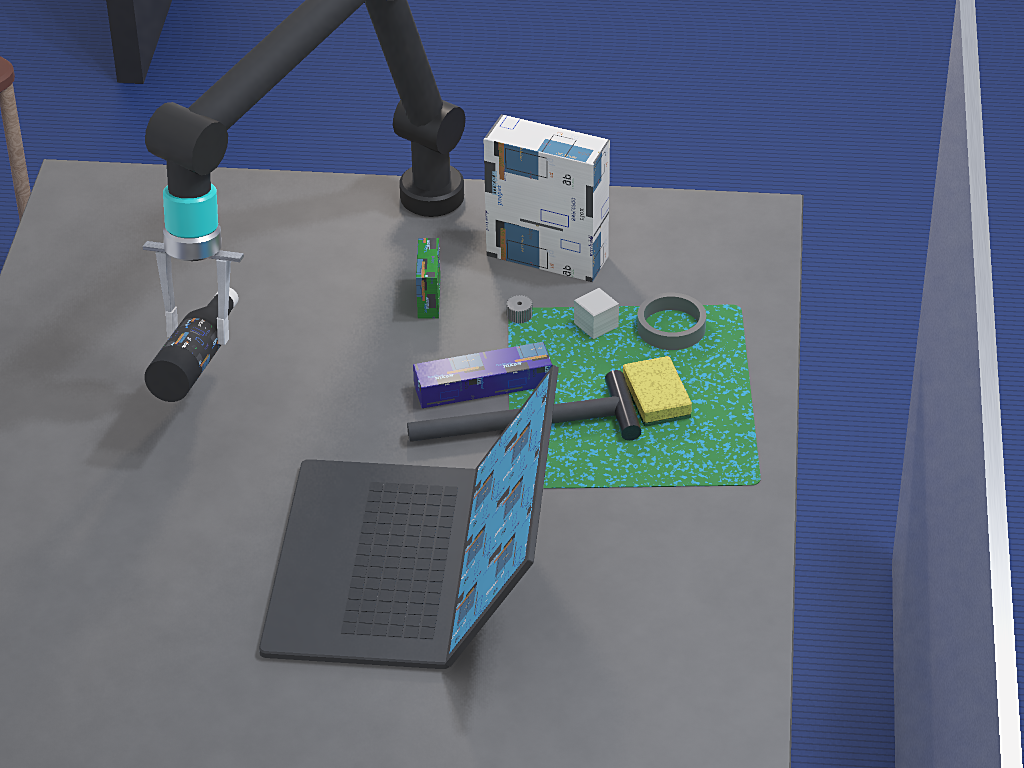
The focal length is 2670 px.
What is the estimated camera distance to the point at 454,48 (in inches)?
214.50

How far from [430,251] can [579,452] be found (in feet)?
1.280

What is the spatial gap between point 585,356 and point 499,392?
0.138 metres

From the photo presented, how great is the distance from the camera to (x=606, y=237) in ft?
12.182

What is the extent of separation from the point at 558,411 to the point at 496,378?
0.326ft

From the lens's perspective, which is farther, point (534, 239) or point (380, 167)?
point (380, 167)

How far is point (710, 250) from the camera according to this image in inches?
147.79

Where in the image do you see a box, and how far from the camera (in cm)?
(547, 197), 363.8 cm

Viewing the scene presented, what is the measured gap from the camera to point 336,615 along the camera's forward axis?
3217mm

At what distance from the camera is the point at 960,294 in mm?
3307

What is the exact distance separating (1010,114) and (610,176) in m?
0.813

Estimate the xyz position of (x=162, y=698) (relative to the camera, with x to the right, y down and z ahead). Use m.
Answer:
(-0.410, 0.369, 3.137)

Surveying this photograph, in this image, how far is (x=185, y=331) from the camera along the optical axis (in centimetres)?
342.8

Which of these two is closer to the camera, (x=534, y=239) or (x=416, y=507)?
(x=416, y=507)

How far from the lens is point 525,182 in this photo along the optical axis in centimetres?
363.6

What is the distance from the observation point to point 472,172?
5.133 metres

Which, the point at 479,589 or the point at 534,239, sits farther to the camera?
the point at 534,239

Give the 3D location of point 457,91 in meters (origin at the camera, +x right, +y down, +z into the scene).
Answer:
(-0.109, -0.584, 5.335)
